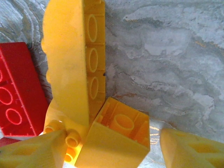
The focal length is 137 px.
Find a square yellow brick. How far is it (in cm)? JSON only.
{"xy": [115, 140], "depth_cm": 7.0}
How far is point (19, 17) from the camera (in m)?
0.093
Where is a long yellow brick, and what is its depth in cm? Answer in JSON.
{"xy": [74, 63], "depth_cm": 6.0}
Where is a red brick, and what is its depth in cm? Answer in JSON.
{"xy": [17, 92], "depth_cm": 8.5}
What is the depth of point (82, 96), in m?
0.065
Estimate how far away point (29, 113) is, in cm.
9.1
